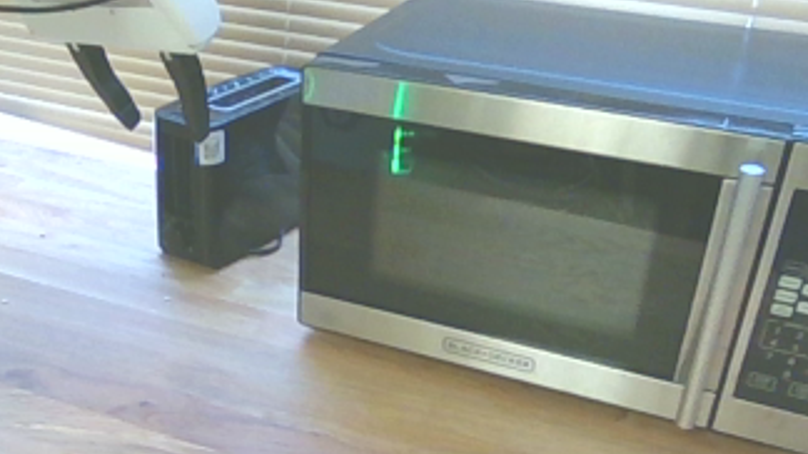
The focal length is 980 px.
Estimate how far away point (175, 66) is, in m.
0.78
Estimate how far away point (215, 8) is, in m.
0.73
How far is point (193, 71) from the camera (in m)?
0.79
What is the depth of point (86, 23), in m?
0.79
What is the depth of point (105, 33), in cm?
78.7
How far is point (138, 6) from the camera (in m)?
0.74
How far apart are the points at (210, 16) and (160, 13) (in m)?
0.04
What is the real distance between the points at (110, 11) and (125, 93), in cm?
11.5
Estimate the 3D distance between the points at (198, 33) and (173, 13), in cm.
2.3
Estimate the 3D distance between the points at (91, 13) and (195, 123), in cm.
12.1
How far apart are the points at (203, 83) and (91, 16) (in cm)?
10.3
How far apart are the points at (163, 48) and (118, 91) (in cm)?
10.3
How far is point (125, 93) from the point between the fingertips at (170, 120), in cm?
4.8
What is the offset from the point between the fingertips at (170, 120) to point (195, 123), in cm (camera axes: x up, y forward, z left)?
-0.9, -4.0, -2.6
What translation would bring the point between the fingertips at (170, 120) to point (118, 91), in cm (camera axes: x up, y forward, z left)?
2.6, -0.3, 4.6
